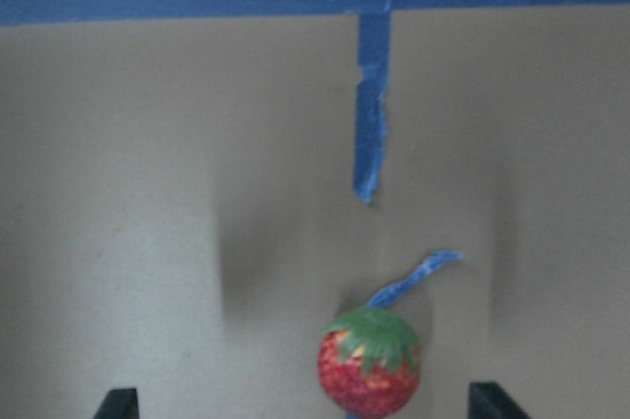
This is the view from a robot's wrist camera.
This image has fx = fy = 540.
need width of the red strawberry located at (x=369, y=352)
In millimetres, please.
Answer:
30 millimetres
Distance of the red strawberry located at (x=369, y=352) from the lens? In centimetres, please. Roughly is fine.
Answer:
15 centimetres
